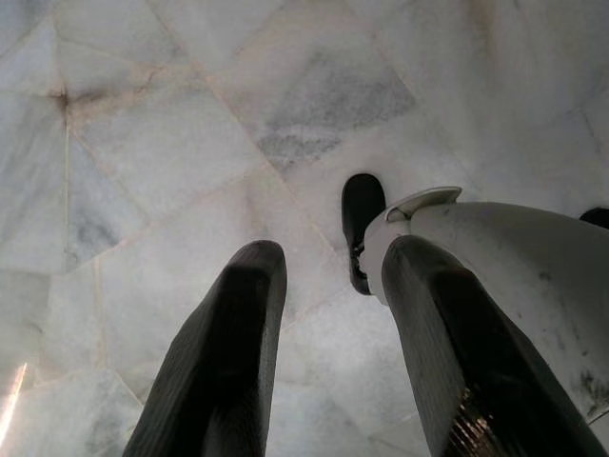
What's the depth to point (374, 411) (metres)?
Close to 0.693 metres.
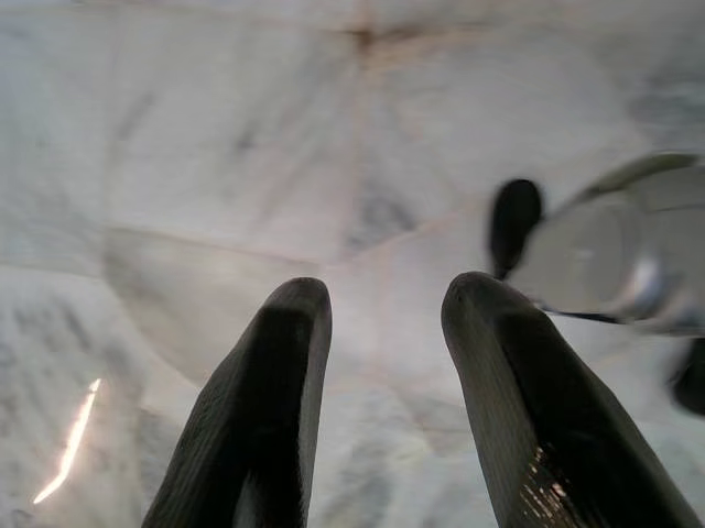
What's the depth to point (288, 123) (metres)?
Close to 0.640 metres.
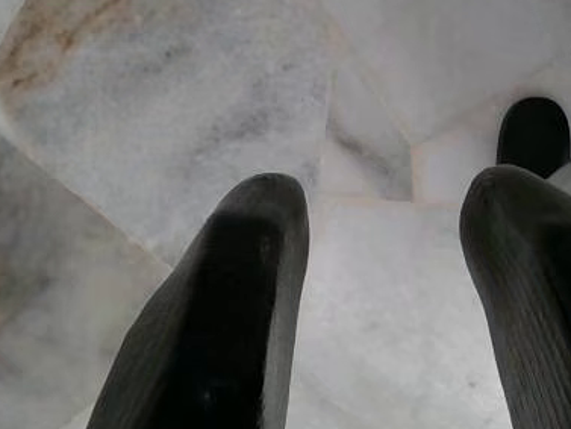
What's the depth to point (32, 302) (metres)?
Close to 0.803 metres.
